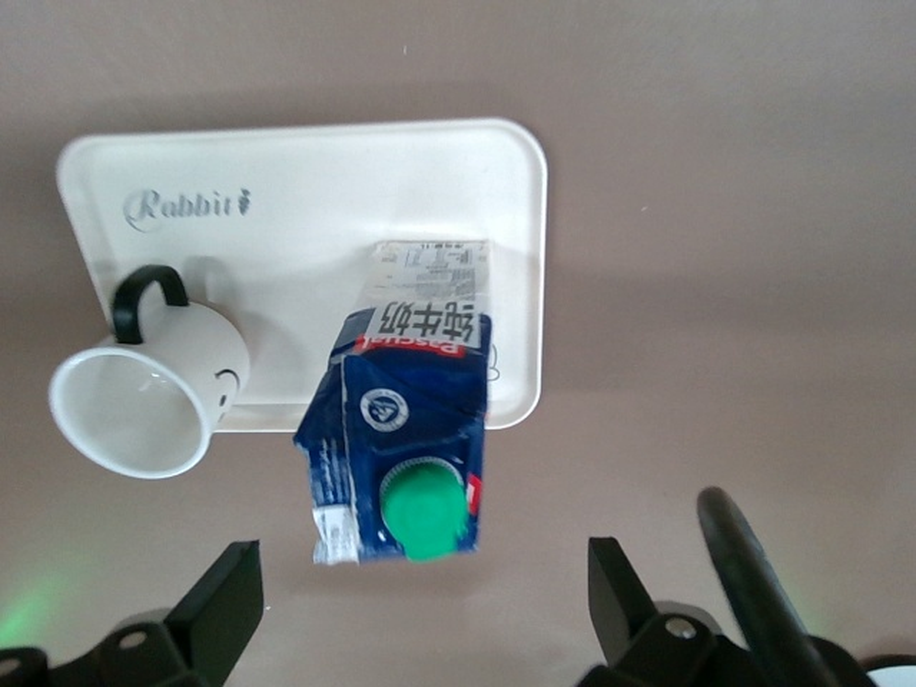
How wide is the cup, so I know how far to open the claw? I need it in mm.
=> Somewhere near 79 mm.
Please tell me how long the cup is. I need it in mm.
=> Roughly 118 mm.
Distance from the tray at (268, 218) to the cup at (140, 401)? I need it in mm.
=> ~148 mm
